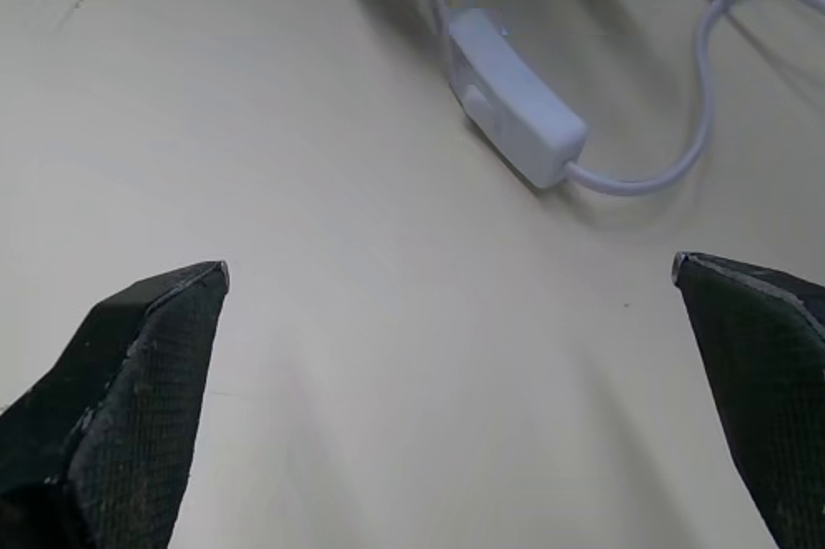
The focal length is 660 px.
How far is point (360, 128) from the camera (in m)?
0.21
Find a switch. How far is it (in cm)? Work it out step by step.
Pixel: (516, 120)
Edge pixels: (468, 119), (529, 68)
Span in pixels = sqrt((529 - 468)**2 + (119 - 68)**2) = 80 px
Real span ~ 2.4 cm
Distance = focal length * real span / span in pixels = 660 * 2.4 / 80 = 19.8 cm
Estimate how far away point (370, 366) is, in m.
0.18
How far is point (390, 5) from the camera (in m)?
0.23
